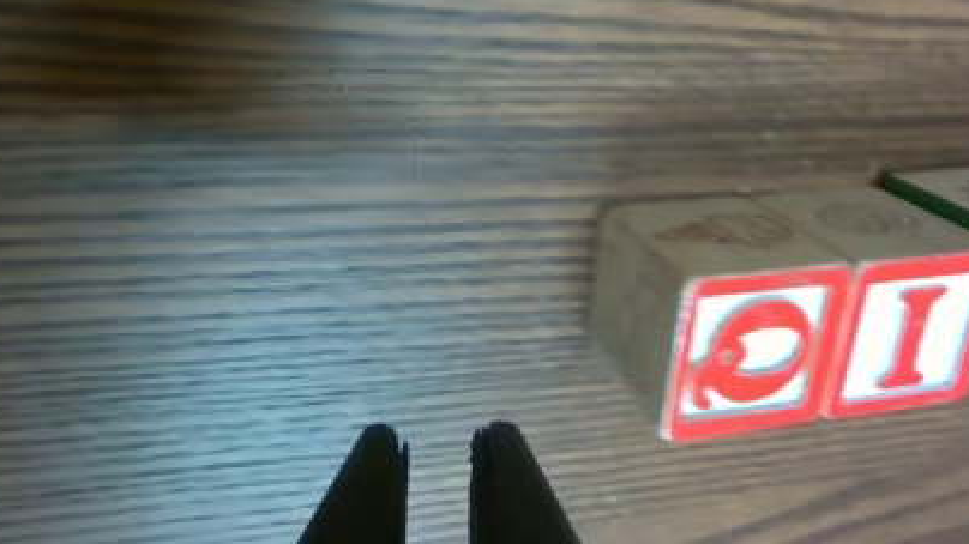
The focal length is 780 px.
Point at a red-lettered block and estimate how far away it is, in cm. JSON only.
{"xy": [929, 269], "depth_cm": 12.4}
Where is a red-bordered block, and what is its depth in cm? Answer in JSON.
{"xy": [763, 319], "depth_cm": 12.0}
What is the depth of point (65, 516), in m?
0.139
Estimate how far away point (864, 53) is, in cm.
14.3
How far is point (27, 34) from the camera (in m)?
0.110
